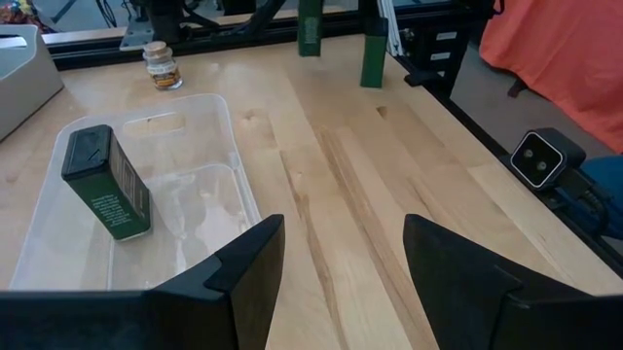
L/R of the tan-lidded jar near <163, 69> w.r.t. gripper	Left
the tan-lidded jar near <163, 69> vertical misalignment, end effector frame	1.9 inches up
